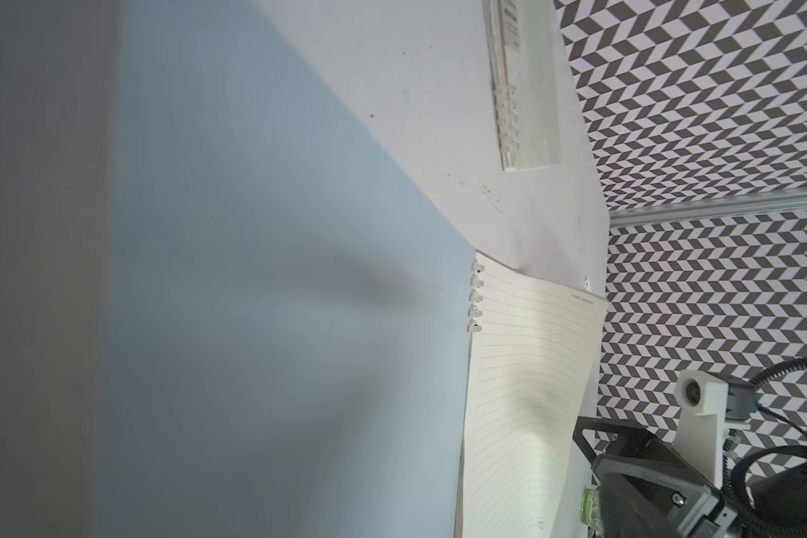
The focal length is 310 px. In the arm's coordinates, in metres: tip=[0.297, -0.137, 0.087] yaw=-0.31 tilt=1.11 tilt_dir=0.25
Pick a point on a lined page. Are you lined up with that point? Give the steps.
Lined page: at (536, 343)
Spot straight below the gripper: (317, 434)
Offset right in the picture ≈ 0.228 m
Offset up in the picture ≈ 0.011 m
Picture right, in the arm's axes = (cos(yaw), sin(yaw)) = (cos(-0.31), sin(-0.31)) = (0.952, -0.305)
Picture up, in the arm's axes = (-sin(yaw), cos(yaw)) = (0.305, 0.952)
Move = offset right * picture right + offset up * picture up = 0.228 * (0.952, -0.305) + 0.011 * (0.305, 0.952) = (0.220, -0.059) m
Target = tip + move = (0.297, -0.137) + (0.220, -0.059) = (0.517, -0.196) m
Distance to move = sqrt(0.220^2 + (-0.059)^2) = 0.228 m
Lined up (within 0.02 m)? 0.228 >= 0.02, so no
